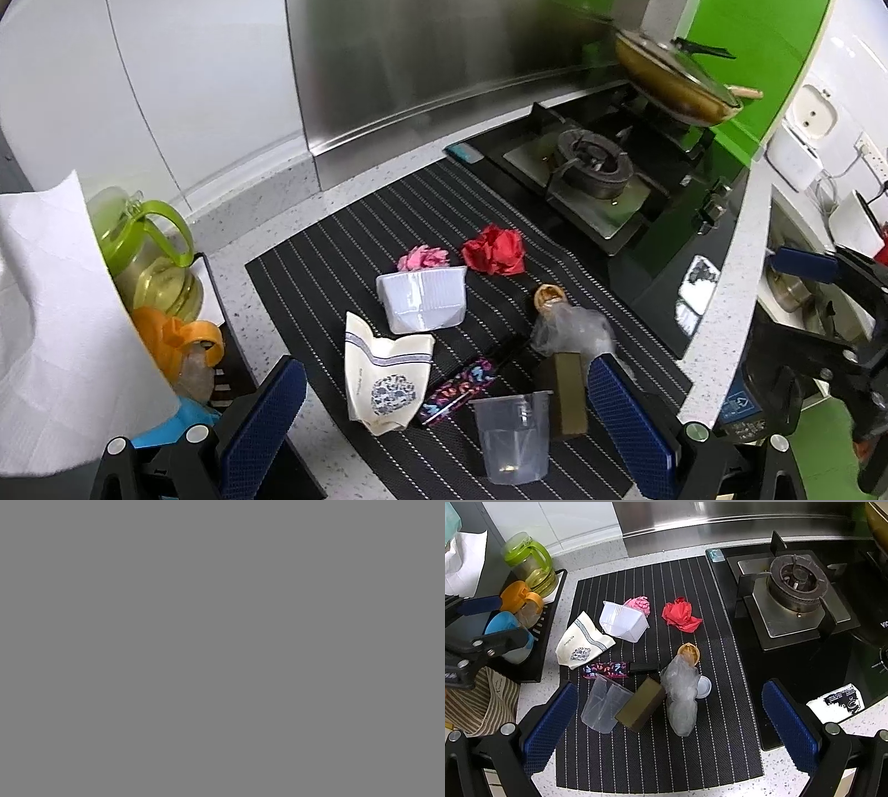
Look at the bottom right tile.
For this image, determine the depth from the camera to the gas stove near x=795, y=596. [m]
Maybe 0.324 m.

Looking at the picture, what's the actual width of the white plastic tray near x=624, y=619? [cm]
Looks like 5.3 cm.

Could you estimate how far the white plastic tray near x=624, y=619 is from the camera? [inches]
Its depth is about 13.4 in.

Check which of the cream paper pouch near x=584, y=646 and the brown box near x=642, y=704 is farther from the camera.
I think the cream paper pouch.

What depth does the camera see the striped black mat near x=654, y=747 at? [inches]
The depth is 10.5 in.

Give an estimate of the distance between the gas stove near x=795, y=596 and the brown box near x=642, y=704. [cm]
Roughly 28.9 cm in a straight line.

